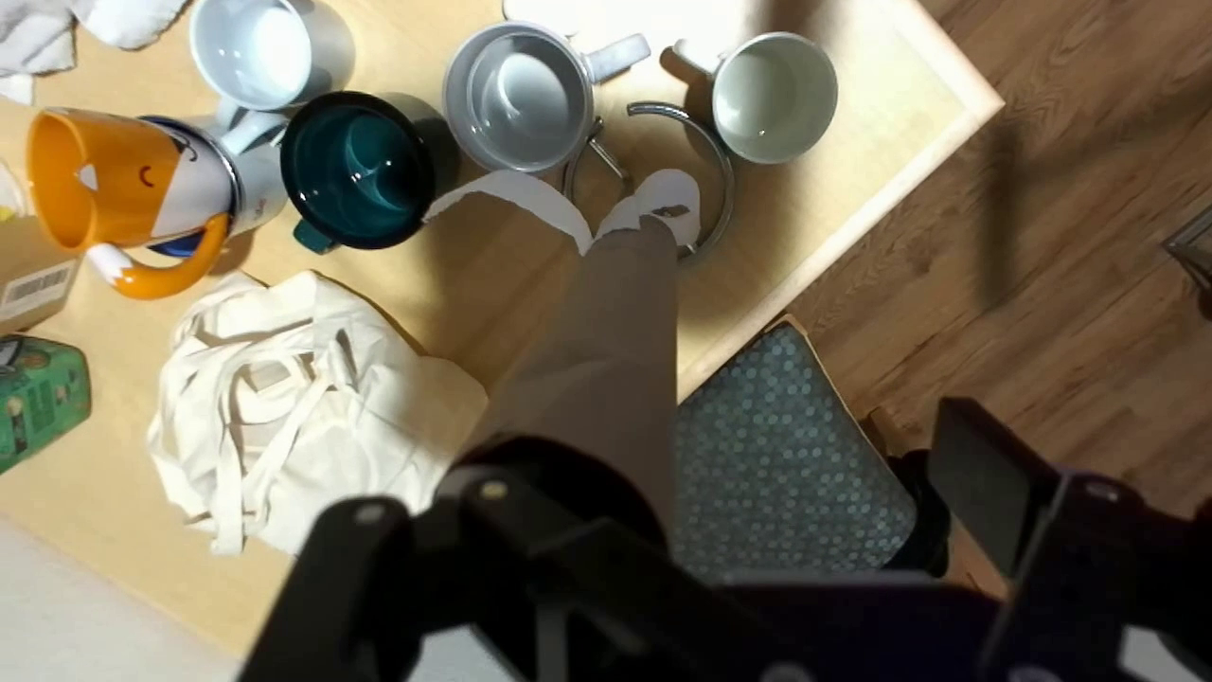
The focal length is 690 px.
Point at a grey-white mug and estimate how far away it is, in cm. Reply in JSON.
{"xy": [775, 98], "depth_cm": 46.4}
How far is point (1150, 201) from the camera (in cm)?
126.1
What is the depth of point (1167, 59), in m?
1.17
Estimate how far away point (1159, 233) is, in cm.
128.3
